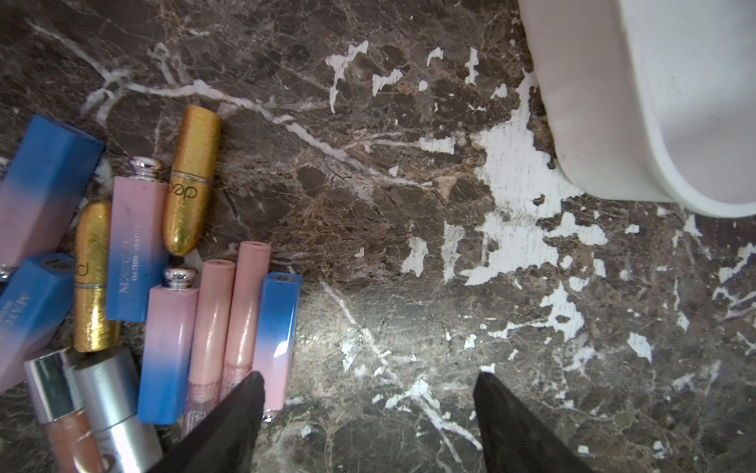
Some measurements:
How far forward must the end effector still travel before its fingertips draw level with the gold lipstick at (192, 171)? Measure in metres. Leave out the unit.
0.075

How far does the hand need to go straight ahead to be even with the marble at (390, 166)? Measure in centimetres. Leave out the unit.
10.2

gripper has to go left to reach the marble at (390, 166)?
nope

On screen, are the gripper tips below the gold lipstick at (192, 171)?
yep

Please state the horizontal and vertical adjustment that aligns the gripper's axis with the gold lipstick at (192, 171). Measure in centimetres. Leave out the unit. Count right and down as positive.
[-9.2, -5.4]

